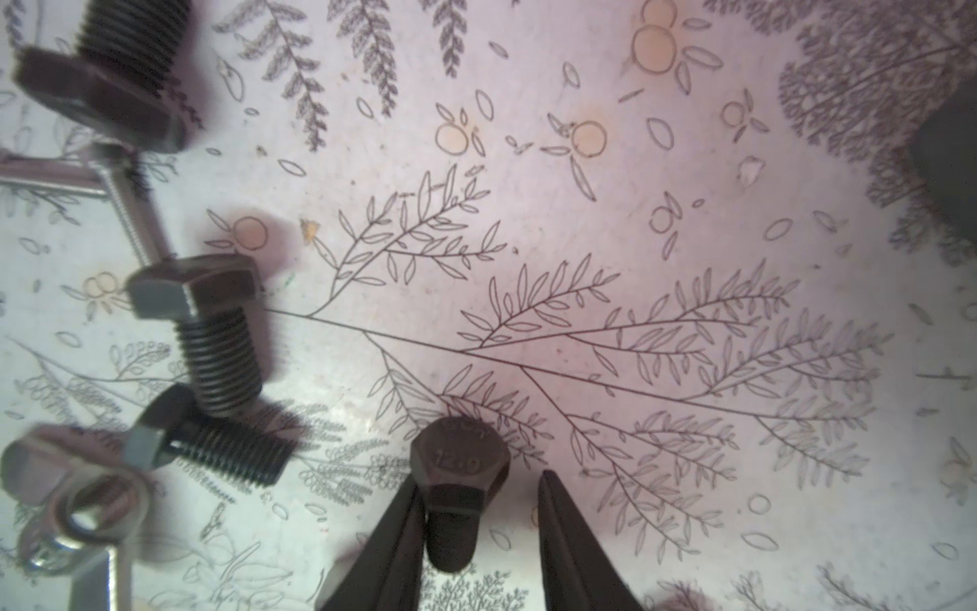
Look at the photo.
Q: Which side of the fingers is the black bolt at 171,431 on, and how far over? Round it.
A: It comes to 0.08 m to the left.
